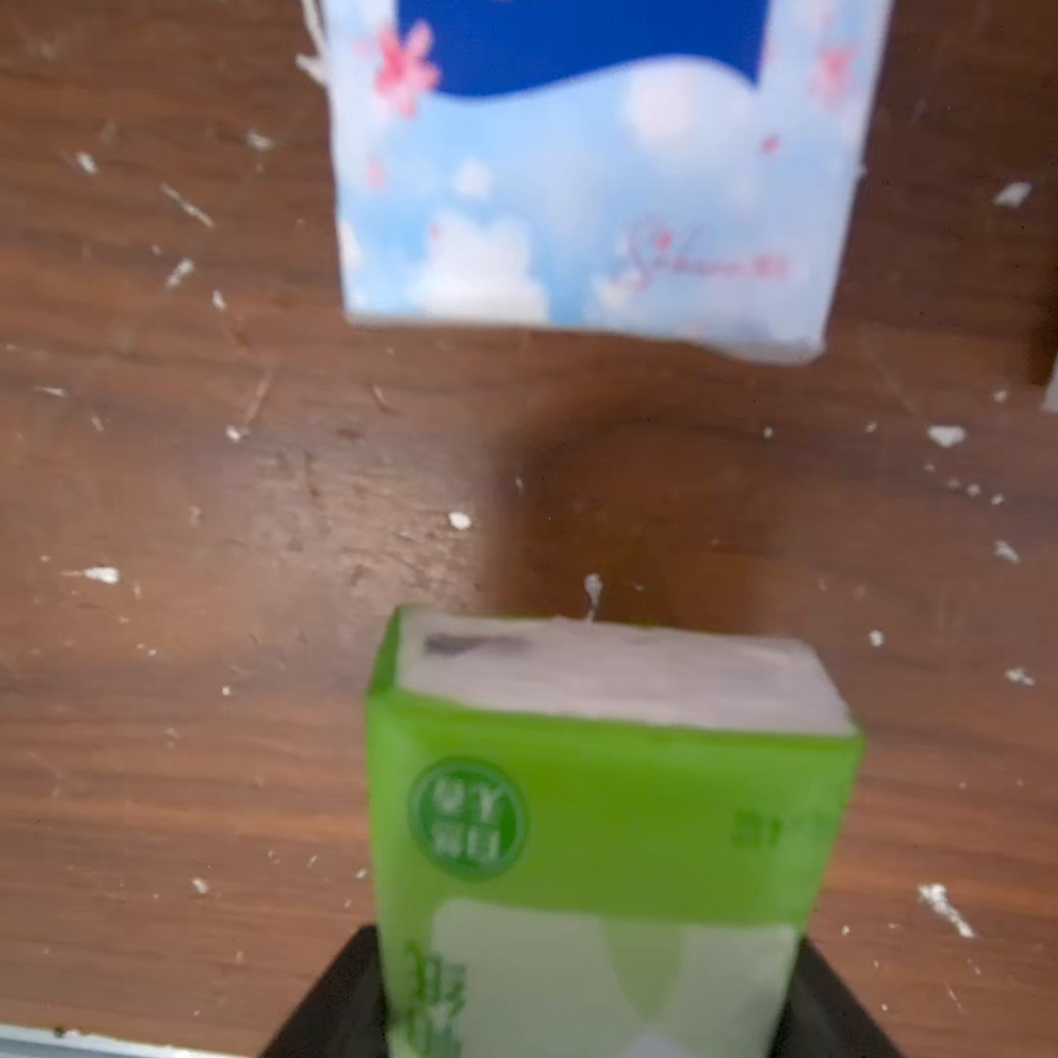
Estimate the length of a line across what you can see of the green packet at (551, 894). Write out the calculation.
True size ≈ 4.6 cm
Edge pixels: (376, 894), (818, 894)
Size in the image = 818 - 376 = 442 px
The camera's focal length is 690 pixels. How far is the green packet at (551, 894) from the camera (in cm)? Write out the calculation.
Distance = focal length * true size / size in the image = 690 * 4.6 / 442 = 7.2 cm
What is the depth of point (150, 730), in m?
0.140
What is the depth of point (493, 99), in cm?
6.7
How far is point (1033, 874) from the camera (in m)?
0.134
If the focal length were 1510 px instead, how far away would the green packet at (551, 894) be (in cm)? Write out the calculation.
Distance = focal length * true size / size in the image = 1510 * 4.6 / 442 = 15.7 cm
